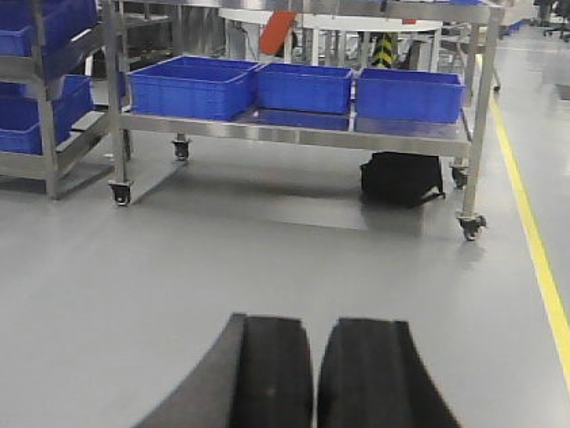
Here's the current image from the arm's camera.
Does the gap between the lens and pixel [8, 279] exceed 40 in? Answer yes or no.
Yes

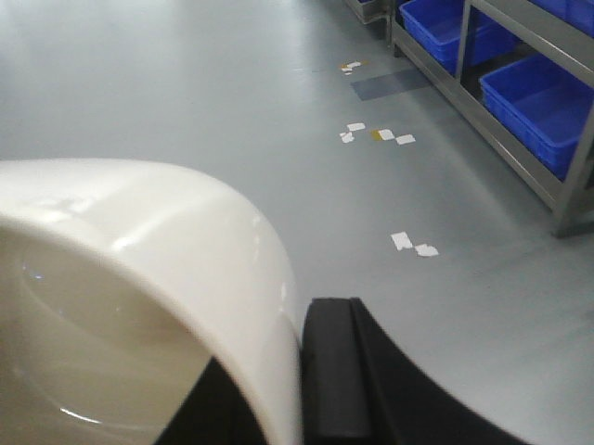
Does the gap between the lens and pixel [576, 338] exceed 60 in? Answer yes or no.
No

